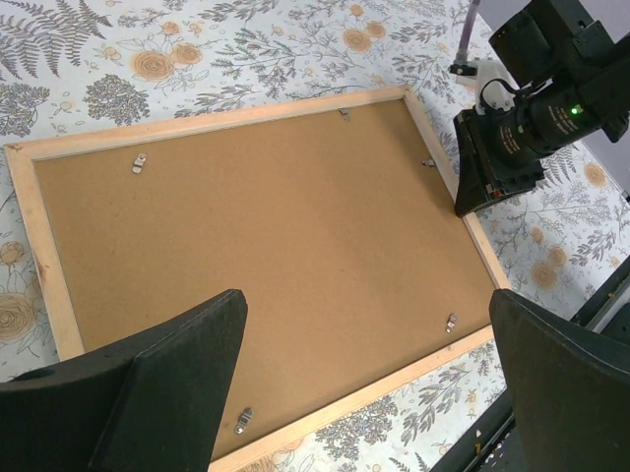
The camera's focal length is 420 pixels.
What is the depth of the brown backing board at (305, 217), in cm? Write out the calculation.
Real size ≈ 43.6 cm
Edge pixels: (78, 330), (441, 150)
Size in the image = sqrt((441 - 78)^2 + (330 - 150)^2) = 405 px
Distance = focal length * real size / size in the image = 420 * 43.6 / 405 = 45.2 cm
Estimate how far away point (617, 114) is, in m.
0.33
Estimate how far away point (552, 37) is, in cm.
34.6
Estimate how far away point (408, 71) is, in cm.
59.1
